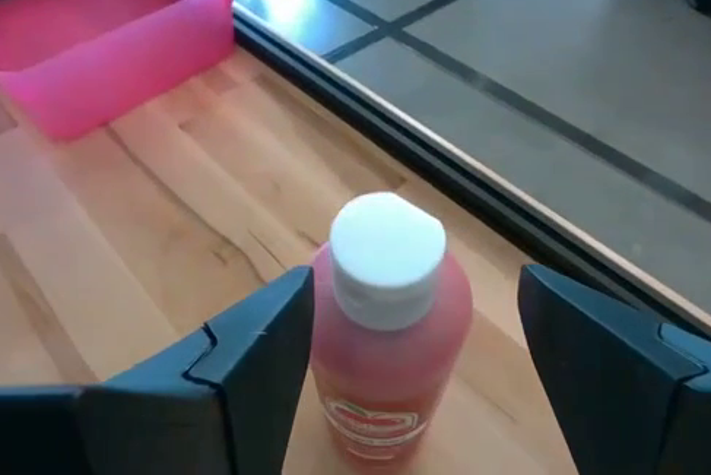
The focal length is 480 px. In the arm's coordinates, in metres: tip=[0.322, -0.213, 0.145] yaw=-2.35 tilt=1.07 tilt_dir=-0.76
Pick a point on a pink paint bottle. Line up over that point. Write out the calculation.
Pink paint bottle: at (389, 358)
Going straight down, the gripper lands at: (428, 288)
Error right in the picture ≈ -0.009 m
Error up in the picture ≈ -0.008 m
Picture right, in the arm's axes = (cos(yaw), sin(yaw)) = (cos(-2.35), sin(-2.35)) = (-0.703, -0.711)
Picture up, in the arm's axes = (-sin(yaw), cos(yaw)) = (0.711, -0.703)
Move = error right × picture right + error up × picture up = -0.009 × (-0.703, -0.711) + (-0.008) × (0.711, -0.703) = (0.001, 0.012) m
Goal = tip + move = (0.322, -0.213) + (0.001, 0.012) = (0.323, -0.201) m
Distance to move = √(0.001² + 0.012²) = 0.012 m
Lined up already (within 0.02 m)? 0.012 < 0.02, so yes
